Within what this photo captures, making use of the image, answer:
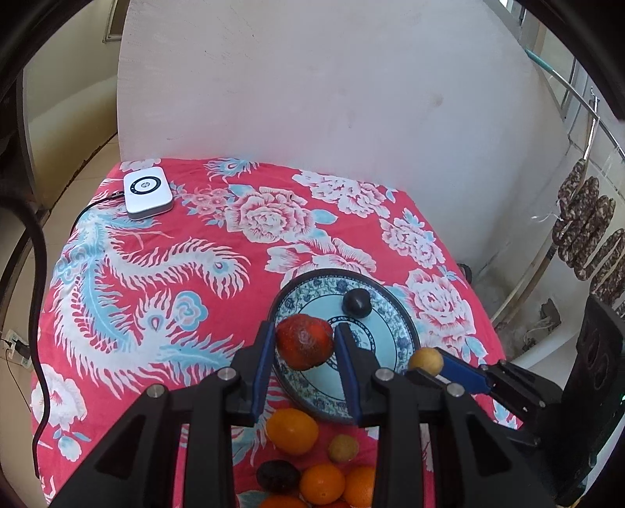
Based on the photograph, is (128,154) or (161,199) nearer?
(161,199)

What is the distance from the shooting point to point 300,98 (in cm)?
28.6

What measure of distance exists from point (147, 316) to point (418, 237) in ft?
1.288

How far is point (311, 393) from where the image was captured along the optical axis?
162 millimetres

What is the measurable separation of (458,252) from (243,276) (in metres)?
0.811

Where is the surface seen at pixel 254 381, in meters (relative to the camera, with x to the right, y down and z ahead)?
(-0.016, 0.040, 0.076)

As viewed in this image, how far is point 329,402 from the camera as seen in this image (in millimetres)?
161

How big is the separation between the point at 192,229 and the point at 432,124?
44.5 cm

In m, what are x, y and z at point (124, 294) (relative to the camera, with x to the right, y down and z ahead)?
(-0.157, 0.024, 0.168)

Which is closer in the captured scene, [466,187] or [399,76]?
[399,76]

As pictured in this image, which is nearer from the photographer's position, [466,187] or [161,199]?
[161,199]

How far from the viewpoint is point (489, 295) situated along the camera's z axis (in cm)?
85.7

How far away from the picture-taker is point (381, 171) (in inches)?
16.55

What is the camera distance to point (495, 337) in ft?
0.869

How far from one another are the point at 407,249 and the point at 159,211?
335 millimetres

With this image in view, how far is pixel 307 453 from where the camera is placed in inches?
5.28

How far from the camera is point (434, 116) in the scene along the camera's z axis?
33.0cm

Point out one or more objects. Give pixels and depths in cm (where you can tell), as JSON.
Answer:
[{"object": "red fruit", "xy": [305, 342], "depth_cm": 11.2}, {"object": "dark fruit", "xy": [278, 475]}, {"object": "blue-patterned plate", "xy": [395, 313], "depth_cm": 23.0}, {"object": "dark plum", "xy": [356, 303], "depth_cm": 20.8}, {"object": "yellow fruit", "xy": [343, 448], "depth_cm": 12.7}, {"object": "red floral cloth", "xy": [195, 274], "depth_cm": 20.4}]
